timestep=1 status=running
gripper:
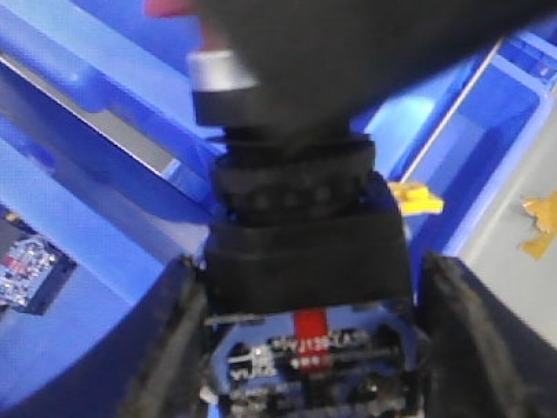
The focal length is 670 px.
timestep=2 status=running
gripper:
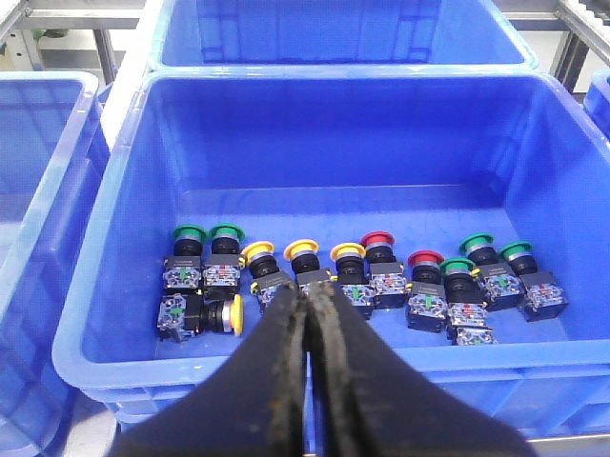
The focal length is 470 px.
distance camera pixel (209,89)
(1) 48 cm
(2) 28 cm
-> (1) 48 cm
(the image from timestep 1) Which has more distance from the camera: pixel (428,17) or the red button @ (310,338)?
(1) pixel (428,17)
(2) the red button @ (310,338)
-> (2) the red button @ (310,338)
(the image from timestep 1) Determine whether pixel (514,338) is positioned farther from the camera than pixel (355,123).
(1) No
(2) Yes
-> (1) No
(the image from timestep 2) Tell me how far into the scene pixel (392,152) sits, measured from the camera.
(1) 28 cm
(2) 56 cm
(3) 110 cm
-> (2) 56 cm
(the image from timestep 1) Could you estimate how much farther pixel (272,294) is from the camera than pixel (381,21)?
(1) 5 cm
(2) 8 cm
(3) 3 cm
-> (1) 5 cm
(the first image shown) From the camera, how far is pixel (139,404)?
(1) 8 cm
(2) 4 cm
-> (1) 8 cm
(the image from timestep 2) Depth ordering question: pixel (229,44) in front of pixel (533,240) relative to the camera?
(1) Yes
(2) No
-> (2) No
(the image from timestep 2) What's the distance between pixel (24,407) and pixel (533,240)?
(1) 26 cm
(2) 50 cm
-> (2) 50 cm
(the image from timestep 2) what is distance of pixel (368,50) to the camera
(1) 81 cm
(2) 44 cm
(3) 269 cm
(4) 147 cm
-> (1) 81 cm
